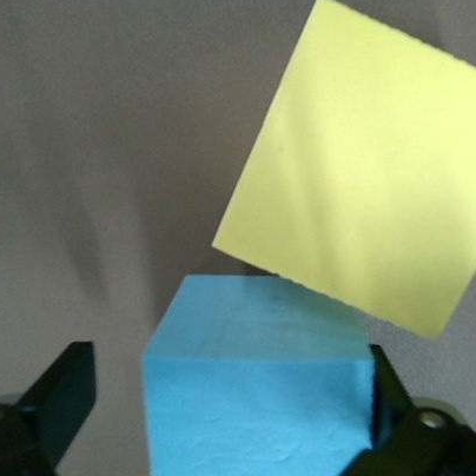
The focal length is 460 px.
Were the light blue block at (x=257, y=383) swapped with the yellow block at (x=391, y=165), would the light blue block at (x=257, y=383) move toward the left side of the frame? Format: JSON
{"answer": "no"}
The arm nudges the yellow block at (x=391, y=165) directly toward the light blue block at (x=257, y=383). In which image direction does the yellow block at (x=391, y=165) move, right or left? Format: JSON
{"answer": "left"}
